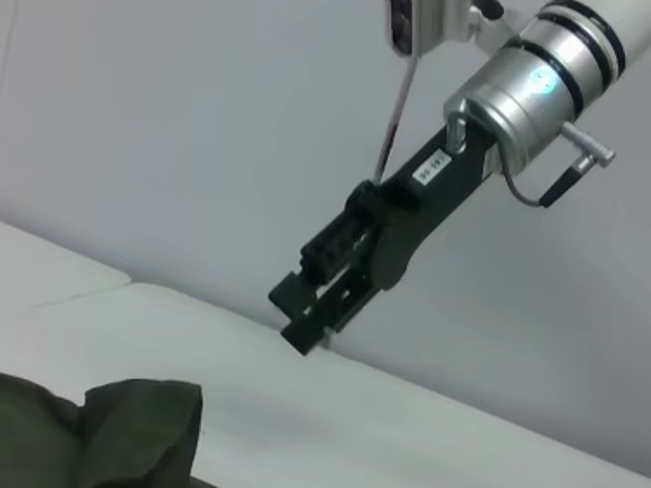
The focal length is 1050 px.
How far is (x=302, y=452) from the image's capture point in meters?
0.640

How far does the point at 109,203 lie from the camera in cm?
90.7

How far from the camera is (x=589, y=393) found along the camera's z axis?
810 mm

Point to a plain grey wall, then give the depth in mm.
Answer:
[134,54], 877 mm

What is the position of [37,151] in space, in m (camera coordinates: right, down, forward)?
(-0.255, -0.082, 0.922)

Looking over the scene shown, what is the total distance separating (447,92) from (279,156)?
0.143 meters

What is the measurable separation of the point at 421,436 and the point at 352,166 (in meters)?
0.222

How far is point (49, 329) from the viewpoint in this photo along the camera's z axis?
2.343 feet

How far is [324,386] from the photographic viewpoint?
2.532ft

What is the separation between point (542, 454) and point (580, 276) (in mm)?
134

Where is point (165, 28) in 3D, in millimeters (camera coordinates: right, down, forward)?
(-131, -177, 864)

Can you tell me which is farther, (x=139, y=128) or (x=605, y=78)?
(x=139, y=128)

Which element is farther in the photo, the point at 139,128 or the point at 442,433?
the point at 139,128

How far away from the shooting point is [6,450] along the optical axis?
52.2 cm

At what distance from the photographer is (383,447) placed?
2.270 ft

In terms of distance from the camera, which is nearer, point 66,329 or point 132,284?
point 66,329

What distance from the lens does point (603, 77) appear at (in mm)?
566

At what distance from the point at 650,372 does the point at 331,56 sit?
0.335m
